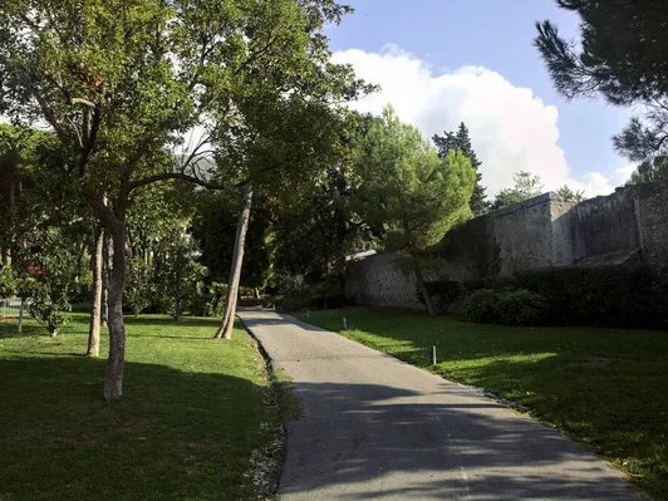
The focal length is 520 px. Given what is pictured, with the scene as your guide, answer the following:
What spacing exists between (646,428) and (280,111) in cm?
613

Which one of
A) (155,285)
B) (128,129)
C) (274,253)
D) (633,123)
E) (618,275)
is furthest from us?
(274,253)

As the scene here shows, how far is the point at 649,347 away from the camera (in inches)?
444

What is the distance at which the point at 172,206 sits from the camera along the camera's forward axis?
31.7 ft

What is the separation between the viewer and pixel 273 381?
10.5 meters

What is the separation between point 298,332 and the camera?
1995cm

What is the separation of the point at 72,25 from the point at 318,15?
6.40 metres

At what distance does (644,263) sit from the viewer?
16031 mm

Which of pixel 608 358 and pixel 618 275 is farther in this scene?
pixel 618 275

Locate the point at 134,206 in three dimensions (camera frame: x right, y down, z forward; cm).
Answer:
(-398, -88, 1045)

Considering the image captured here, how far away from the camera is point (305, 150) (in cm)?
751

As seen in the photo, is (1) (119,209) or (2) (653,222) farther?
(2) (653,222)

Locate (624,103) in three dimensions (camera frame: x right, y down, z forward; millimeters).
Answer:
(5082, -2568, 8949)

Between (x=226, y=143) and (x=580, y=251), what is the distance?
15.7 m

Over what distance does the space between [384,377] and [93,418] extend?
17.4ft

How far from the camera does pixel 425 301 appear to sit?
2509 centimetres

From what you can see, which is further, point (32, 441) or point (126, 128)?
point (126, 128)

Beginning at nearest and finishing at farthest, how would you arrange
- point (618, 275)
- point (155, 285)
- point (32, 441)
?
1. point (32, 441)
2. point (618, 275)
3. point (155, 285)

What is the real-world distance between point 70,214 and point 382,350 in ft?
27.8

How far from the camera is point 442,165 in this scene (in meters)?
23.9

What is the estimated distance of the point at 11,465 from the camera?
482 centimetres

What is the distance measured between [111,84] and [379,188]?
56.6ft

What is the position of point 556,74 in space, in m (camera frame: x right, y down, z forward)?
(4.02, -3.17, 9.27)
